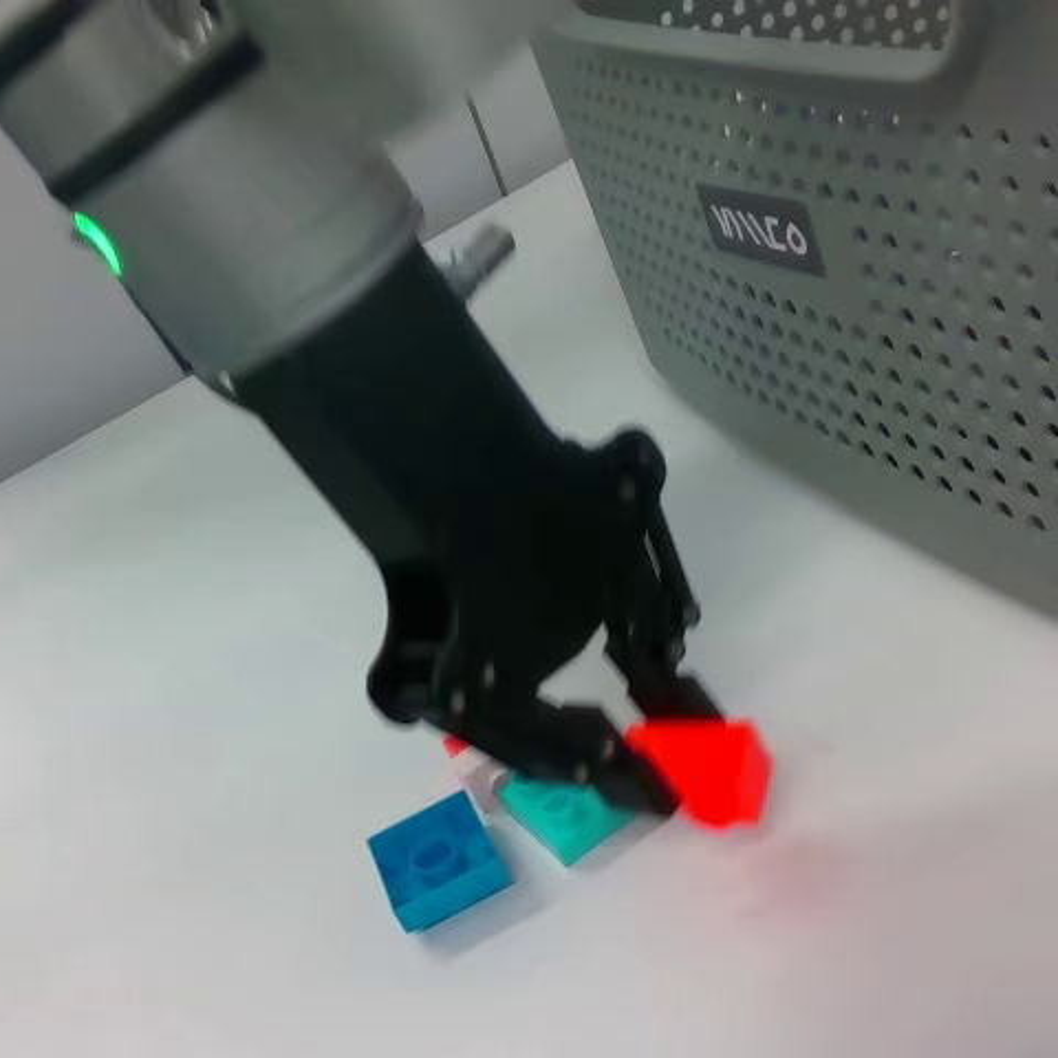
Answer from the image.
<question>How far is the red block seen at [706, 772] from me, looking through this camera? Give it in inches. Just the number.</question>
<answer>12.3</answer>
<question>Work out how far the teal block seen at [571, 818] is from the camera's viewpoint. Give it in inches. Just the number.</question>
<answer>13.9</answer>
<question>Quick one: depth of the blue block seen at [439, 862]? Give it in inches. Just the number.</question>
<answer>14.2</answer>
